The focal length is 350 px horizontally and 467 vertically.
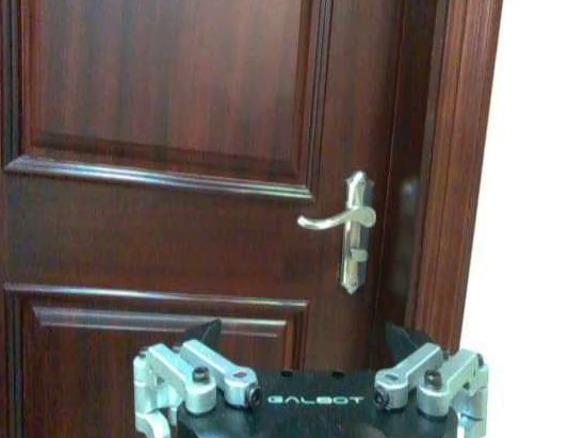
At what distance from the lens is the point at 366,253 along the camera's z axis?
0.529 metres

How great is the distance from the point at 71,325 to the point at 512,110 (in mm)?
657

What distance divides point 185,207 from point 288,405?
413mm

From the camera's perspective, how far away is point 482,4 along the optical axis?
16.68 inches

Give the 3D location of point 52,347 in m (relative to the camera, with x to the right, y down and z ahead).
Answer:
(-0.350, 0.141, 0.498)

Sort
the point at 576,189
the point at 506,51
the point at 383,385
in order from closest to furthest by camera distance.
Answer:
the point at 383,385, the point at 506,51, the point at 576,189

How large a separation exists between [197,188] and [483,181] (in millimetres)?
398

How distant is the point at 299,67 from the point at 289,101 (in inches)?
1.59

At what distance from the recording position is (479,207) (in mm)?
473

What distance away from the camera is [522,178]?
0.476 meters

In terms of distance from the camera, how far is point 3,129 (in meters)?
0.456

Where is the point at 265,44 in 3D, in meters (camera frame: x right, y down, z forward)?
(-0.038, -0.189, 0.497)

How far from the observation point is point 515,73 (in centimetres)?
46.0

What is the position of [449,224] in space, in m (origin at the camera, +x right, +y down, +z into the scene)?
(0.203, 0.005, 0.448)

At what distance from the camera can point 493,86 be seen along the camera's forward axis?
458 millimetres

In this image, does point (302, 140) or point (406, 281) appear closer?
point (406, 281)

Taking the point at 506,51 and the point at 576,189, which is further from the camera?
the point at 576,189

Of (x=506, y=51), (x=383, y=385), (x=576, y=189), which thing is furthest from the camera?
(x=576, y=189)

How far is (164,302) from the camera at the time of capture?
1.682ft

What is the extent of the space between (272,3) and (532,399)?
576 mm

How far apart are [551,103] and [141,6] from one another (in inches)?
22.36

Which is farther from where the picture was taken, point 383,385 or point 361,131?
point 361,131

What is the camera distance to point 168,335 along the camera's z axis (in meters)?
0.519
